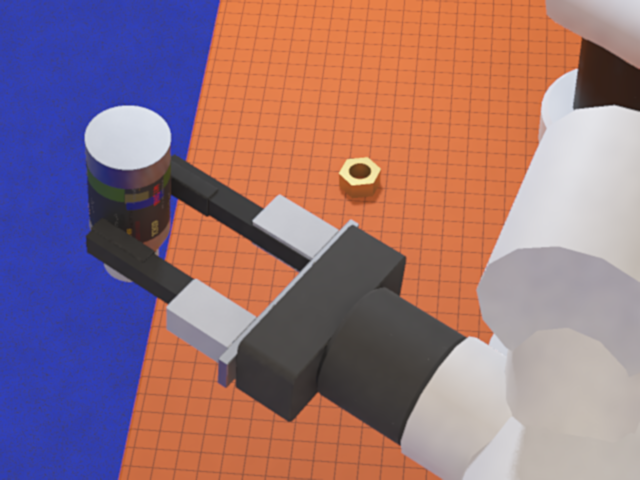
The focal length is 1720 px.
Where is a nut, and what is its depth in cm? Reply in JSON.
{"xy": [359, 170], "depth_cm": 121.9}
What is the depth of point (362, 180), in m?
1.202
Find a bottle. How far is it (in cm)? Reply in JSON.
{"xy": [130, 174], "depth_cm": 85.4}
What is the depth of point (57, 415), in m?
2.035
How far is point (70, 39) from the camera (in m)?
2.496
